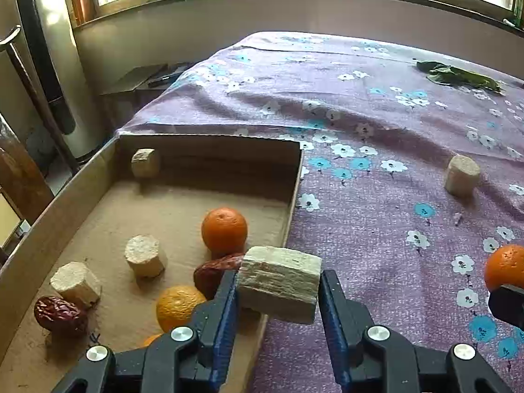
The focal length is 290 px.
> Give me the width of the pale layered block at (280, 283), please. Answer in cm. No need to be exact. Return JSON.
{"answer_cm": 3}
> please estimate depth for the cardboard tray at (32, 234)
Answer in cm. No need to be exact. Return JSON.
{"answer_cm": 18}
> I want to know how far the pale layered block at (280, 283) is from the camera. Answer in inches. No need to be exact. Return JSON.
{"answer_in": 4}
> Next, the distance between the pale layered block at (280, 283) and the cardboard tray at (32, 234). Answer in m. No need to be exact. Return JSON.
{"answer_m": 0.22}
